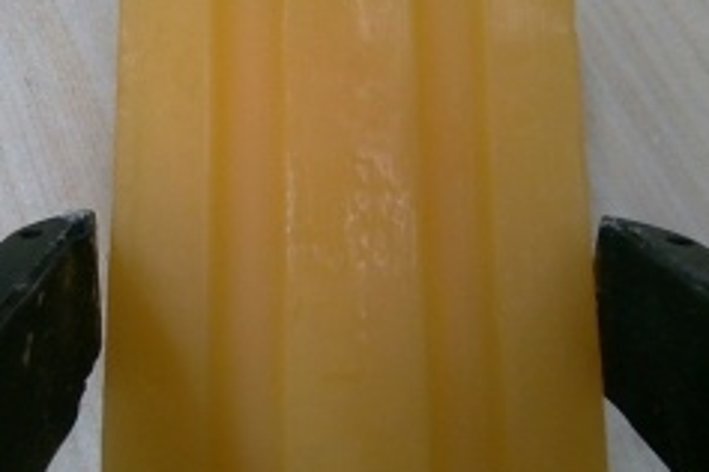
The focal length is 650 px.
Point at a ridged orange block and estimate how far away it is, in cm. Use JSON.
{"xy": [348, 246], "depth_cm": 8.1}
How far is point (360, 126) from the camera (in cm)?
9.8
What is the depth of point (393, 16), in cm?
10.1
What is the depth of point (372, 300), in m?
0.079
